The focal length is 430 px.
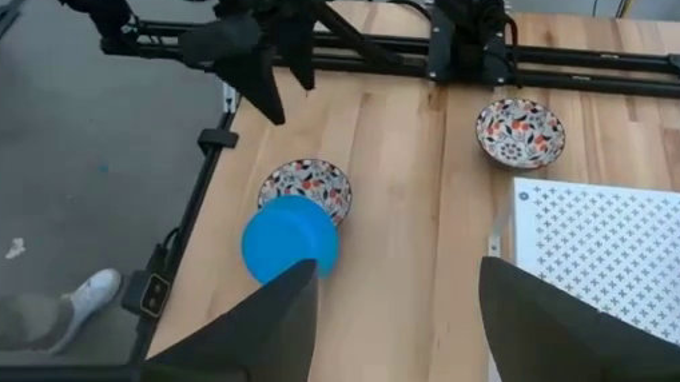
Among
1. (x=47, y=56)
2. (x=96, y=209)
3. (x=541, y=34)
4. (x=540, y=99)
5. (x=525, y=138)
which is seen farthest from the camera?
(x=47, y=56)

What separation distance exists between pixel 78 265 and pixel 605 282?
167.6 cm

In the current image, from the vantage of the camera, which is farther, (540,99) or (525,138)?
(540,99)

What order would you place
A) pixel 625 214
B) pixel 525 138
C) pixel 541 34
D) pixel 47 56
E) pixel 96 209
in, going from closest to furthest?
pixel 625 214
pixel 525 138
pixel 541 34
pixel 96 209
pixel 47 56

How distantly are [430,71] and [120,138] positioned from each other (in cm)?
156.5

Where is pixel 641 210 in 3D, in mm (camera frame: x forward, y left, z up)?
(421, -307, -20)

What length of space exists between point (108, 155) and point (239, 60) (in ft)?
5.568

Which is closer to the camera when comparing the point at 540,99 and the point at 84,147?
the point at 540,99

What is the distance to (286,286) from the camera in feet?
0.284

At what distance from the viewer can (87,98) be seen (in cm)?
198.1

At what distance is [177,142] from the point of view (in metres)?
1.808

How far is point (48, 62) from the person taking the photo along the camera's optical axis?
2.125m

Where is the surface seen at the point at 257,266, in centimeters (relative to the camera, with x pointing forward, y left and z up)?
(50.9, 9.6, -8.8)

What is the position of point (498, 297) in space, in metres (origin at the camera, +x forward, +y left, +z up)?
(0.090, -0.034, -0.023)

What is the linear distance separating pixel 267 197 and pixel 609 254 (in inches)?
15.66

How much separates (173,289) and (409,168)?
36.2cm

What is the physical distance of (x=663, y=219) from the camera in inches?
16.29

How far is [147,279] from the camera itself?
0.523 m

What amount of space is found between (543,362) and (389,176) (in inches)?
21.93

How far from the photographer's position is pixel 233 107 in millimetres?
715

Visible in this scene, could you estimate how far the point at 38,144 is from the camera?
6.126 feet

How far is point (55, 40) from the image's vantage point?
7.224ft
